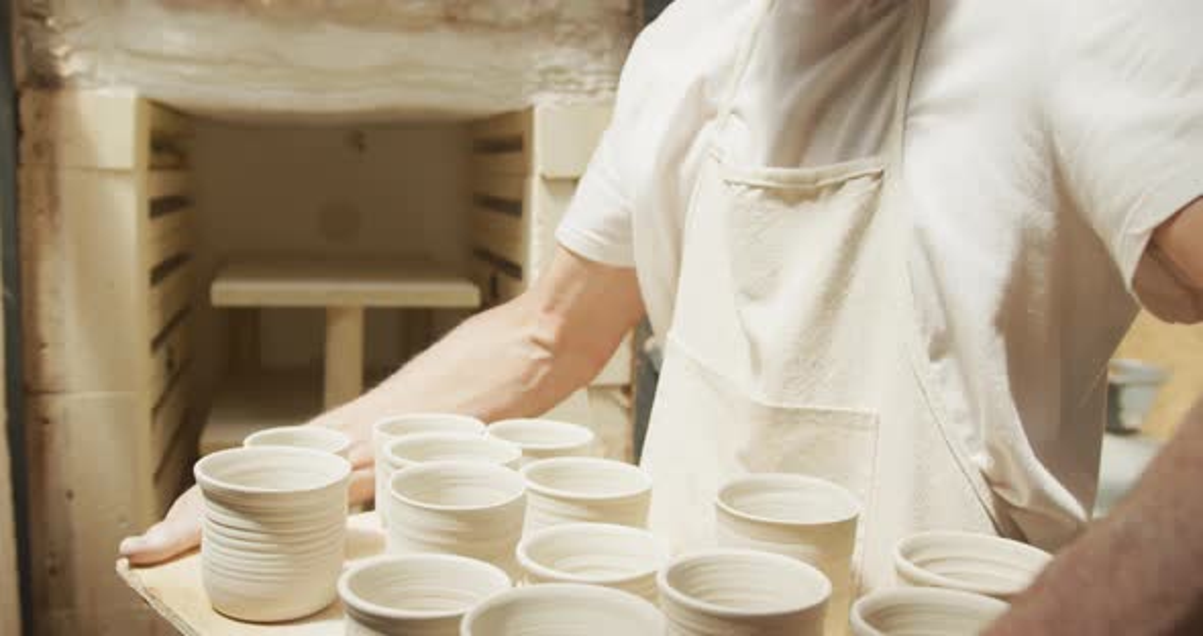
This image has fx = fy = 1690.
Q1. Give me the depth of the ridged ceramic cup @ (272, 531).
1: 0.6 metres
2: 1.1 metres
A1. 2

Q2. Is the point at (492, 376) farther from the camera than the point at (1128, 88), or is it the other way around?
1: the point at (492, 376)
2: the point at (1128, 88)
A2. 1

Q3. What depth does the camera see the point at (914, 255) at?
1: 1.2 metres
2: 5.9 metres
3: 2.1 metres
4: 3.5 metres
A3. 1

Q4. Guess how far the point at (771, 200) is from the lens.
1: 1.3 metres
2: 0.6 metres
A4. 1

